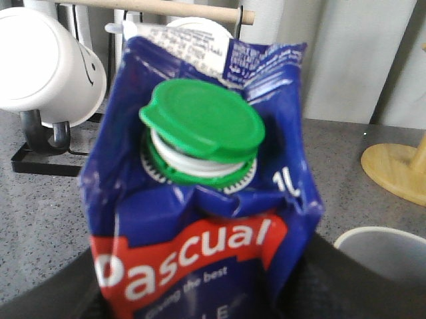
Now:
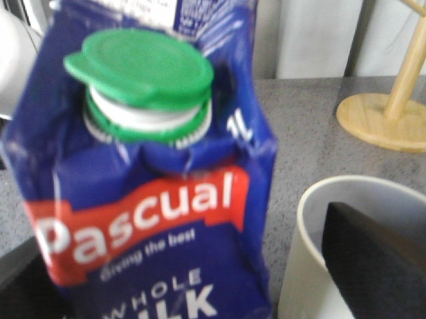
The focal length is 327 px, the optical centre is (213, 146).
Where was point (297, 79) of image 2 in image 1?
[323, 121]
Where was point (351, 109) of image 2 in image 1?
[376, 158]
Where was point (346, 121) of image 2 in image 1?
[371, 168]
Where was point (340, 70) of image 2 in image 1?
[366, 117]
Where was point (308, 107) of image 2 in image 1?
[332, 150]
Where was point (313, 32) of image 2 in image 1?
[344, 78]
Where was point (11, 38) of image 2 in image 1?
[66, 55]
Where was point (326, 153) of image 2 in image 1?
[349, 198]
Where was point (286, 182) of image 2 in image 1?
hidden
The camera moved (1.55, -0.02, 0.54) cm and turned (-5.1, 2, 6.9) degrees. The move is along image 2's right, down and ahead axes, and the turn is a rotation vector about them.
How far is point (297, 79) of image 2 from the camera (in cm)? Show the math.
In image 1: (323, 121)
Lens distortion: small
Corrected for the turn = (323, 121) rotated by (5.1, -2, -6.9) degrees = (306, 80)
Disparity in x = 306 - 297 = 9 px, too small to triangulate
Depth ≈ 52.3 cm
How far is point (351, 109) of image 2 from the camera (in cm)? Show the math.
In image 1: (376, 158)
Lens distortion: small
Corrected for the turn = (376, 158) rotated by (5.1, -2, -6.9) degrees = (361, 110)
Disparity in x = 361 - 351 = 10 px
Pixels from centre = 361 - 213 = 148 px
Depth = (focal length × move right - pixels from centre × move ahead) / disparity = (327 × 1.55 - 148 × 0.54) / 10 = (506.85 - 79.92) / 10 = 426.93 / 10 = 42.7 cm
